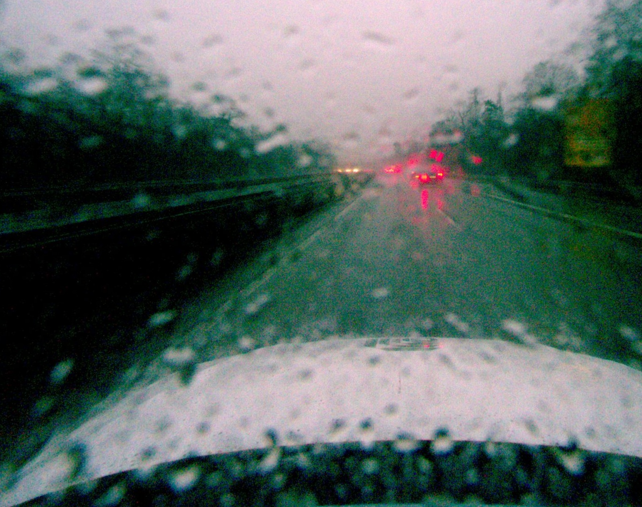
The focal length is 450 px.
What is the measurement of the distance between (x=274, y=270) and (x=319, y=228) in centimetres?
448

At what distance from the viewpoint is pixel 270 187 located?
50.7ft

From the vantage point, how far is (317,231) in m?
11.3

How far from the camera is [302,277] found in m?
6.61

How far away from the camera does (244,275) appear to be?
685cm

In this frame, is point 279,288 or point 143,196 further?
point 143,196

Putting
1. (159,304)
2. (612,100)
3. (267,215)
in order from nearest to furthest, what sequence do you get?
(159,304), (267,215), (612,100)

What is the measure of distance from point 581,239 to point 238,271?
933 inches

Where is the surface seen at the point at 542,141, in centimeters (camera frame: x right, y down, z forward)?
(1309, -640, 2450)

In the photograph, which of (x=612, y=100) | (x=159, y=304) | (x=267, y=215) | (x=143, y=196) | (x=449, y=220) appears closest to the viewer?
(x=159, y=304)

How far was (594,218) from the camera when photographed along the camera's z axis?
79.5 feet

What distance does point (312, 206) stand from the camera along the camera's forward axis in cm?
1580

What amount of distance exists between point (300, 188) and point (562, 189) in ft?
52.4

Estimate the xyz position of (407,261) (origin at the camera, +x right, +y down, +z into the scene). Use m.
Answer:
(1.42, 0.13, 7.42)

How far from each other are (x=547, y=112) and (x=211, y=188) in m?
21.7

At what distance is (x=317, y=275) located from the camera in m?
6.88

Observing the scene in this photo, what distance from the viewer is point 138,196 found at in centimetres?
742

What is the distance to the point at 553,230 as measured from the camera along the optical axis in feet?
82.4

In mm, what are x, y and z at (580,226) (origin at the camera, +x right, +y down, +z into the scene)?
(15100, -1352, 24491)

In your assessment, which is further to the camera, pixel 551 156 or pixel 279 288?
pixel 551 156

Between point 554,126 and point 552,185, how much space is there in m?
3.44

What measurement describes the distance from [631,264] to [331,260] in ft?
76.2
